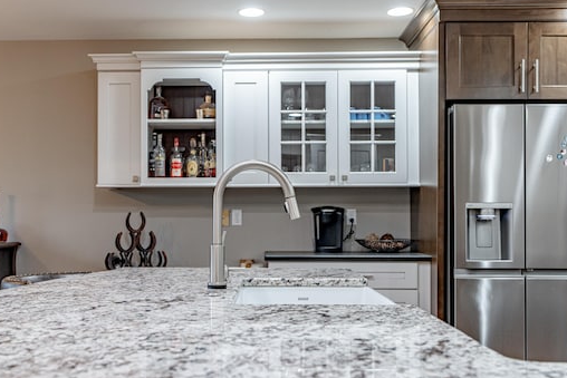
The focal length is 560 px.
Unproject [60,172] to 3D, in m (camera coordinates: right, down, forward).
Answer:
(-1.69, -0.13, 4.22)

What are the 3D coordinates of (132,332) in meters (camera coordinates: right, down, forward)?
(-0.27, 0.25, 0.98)

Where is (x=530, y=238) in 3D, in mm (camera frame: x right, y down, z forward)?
(1431, 285, 3290)

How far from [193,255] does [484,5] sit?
259cm

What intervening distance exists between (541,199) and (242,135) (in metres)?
1.92

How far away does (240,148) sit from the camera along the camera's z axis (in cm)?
388

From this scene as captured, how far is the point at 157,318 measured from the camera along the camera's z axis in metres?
1.13

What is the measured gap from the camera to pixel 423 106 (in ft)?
12.4

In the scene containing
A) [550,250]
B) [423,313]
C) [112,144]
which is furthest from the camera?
[112,144]

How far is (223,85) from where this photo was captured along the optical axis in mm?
3902

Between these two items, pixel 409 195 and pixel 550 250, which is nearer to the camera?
pixel 550 250

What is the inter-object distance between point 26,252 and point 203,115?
1.72 m

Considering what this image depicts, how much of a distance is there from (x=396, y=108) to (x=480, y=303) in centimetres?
141

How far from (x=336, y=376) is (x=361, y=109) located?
3335 mm

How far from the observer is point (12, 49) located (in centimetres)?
424

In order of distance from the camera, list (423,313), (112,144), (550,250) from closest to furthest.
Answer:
1. (423,313)
2. (550,250)
3. (112,144)

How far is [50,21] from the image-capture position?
149 inches

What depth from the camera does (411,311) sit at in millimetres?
1242

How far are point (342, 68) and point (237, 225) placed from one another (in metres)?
1.37

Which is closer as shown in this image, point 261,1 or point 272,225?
point 261,1

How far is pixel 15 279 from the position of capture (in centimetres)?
249

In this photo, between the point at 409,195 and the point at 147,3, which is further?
the point at 409,195

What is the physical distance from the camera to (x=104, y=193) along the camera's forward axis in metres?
4.22
